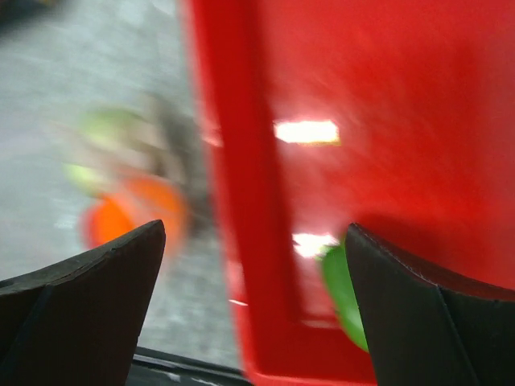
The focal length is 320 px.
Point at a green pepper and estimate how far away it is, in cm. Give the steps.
Pixel: (335, 268)
Edge pixels: (330, 247), (352, 340)
Apparent span = √((352 - 330)² + (340 - 247)²) = 96 px
Actual span ≈ 7.0 cm
Distance from the camera = focal length · actual span / apparent span = 320 · 7.0 / 96 = 23.3 cm
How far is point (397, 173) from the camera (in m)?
0.271
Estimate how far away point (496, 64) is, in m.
0.237
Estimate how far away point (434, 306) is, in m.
0.070
